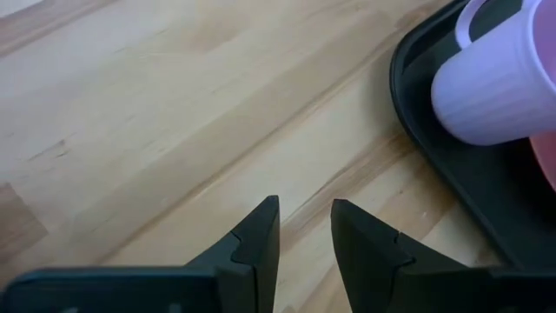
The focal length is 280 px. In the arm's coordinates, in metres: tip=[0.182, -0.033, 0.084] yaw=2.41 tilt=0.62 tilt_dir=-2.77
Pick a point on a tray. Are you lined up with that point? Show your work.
Tray: pixel (493, 176)
Where the gripper would land, going straight down: (254, 211)
Offset right in the image ≈ 0.214 m
Offset up in the image ≈ 0.031 m
Image right, in the arm's axes = (cos(yaw), sin(yaw)) = (cos(2.41), sin(2.41)) = (-0.744, 0.668)
Image up, in the arm's axes = (-sin(yaw), cos(yaw)) = (-0.668, -0.744)
Move = offset right × image right + offset up × image up = 0.214 × (-0.744, 0.668) + 0.031 × (-0.668, -0.744) = (-0.180, 0.120) m
Target = tip + move = (0.182, -0.033) + (-0.180, 0.120) = (0.002, 0.087) m
Length of the move = √((-0.180)² + 0.120²) = 0.216 m
Lined up (within 0.02 m)? 0.216 ≥ 0.02, so no
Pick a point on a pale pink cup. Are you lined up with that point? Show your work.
Pale pink cup: pixel (495, 81)
Where the gripper would land, going straight down: (254, 211)
Offset right in the image ≈ 0.143 m
Offset up in the image ≈ 0.083 m
Image right, in the arm's axes = (cos(yaw), sin(yaw)) = (cos(2.41), sin(2.41)) = (-0.744, 0.668)
Image up, in the arm's axes = (-sin(yaw), cos(yaw)) = (-0.668, -0.744)
Move = offset right × image right + offset up × image up = 0.143 × (-0.744, 0.668) + 0.083 × (-0.668, -0.744) = (-0.162, 0.034) m
Target = tip + move = (0.182, -0.033) + (-0.162, 0.034) = (0.020, 0.001) m
Length of the move = √((-0.162)² + 0.034²) = 0.166 m
Lined up (within 0.02 m)? 0.166 ≥ 0.02, so no
